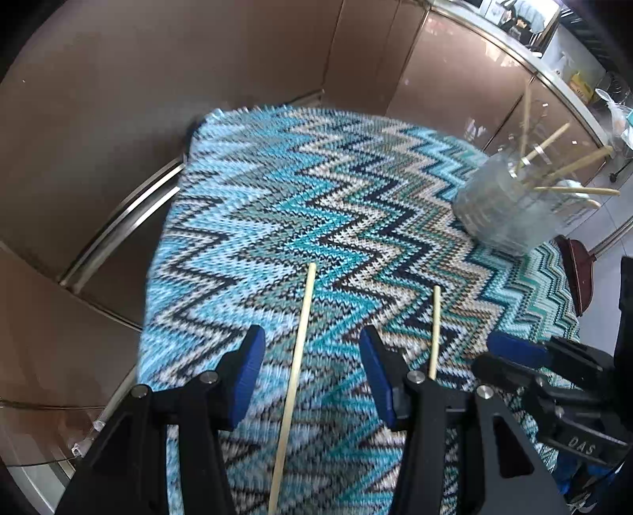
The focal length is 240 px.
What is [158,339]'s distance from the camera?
14.1 cm

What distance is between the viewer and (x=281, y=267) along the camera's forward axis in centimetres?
18.0

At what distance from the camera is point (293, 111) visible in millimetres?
267

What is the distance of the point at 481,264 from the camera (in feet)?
0.707

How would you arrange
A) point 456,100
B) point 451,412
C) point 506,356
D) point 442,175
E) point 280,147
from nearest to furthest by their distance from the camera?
point 451,412, point 506,356, point 280,147, point 442,175, point 456,100

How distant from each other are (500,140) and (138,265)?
1163 millimetres

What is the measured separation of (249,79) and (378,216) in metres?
0.262

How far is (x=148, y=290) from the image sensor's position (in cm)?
15.9

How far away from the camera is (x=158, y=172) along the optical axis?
241 mm

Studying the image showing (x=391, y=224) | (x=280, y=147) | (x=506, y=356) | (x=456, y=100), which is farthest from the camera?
(x=456, y=100)

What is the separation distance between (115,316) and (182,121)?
0.308 meters

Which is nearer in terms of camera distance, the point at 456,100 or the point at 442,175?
the point at 442,175

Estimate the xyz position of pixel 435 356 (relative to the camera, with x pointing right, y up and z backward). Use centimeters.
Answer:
(9.5, -7.0, -16.3)

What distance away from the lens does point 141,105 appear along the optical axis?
0.156 meters

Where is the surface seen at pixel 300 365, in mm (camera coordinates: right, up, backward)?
(-8, -65, -151)

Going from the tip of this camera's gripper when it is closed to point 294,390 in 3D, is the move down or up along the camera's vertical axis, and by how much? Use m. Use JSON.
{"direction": "down", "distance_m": 0.045}

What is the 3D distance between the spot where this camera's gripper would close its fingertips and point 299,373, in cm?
4.0

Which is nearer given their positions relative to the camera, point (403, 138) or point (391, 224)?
point (391, 224)

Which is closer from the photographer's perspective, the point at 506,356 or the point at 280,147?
the point at 506,356

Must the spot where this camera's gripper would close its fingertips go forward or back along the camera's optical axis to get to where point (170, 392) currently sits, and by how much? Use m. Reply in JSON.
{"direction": "back", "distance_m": 0.060}

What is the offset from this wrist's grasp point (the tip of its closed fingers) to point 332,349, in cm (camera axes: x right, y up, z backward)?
(1.4, -2.2, -2.9)

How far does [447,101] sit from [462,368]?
98.0 centimetres

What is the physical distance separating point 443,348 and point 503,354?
53 millimetres

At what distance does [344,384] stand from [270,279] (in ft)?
0.299

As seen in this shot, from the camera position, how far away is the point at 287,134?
247 mm

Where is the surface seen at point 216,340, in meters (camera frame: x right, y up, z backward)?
(-0.065, -0.049, -0.150)

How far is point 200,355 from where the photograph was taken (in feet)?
0.469
